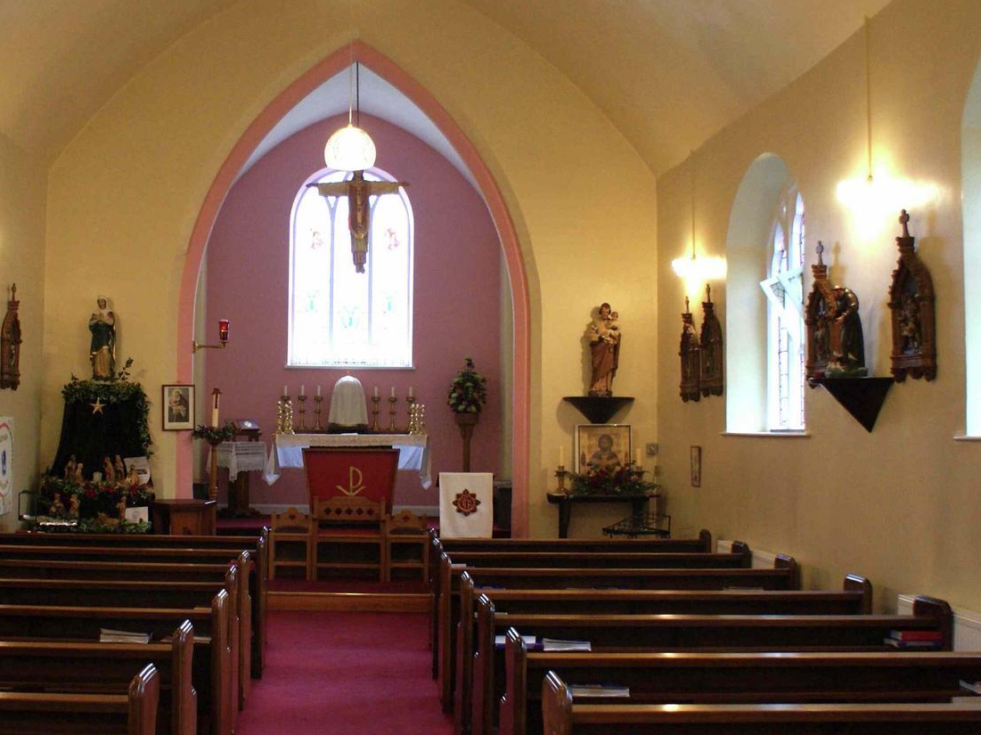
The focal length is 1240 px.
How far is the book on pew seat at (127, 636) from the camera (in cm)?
481.2
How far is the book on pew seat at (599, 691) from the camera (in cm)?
403.9
